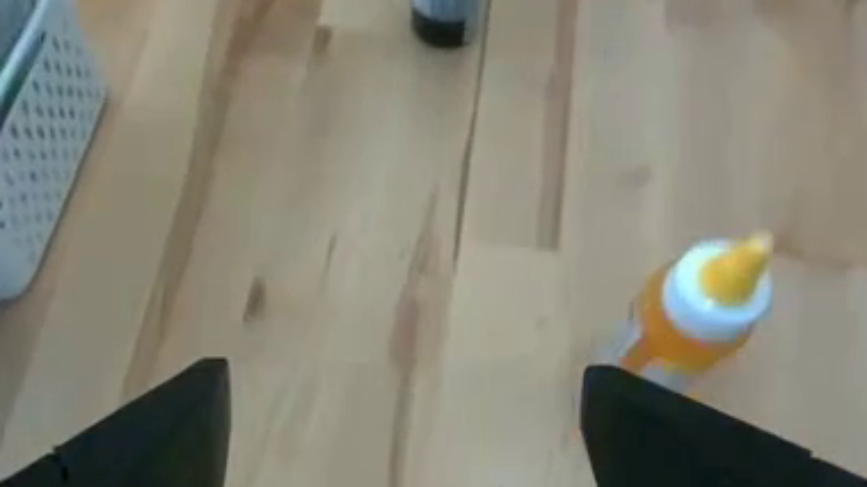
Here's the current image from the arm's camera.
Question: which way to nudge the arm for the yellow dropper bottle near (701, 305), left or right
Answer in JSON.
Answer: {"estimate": "right"}

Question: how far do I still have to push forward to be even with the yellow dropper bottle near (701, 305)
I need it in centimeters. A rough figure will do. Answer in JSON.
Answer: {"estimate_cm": 10}

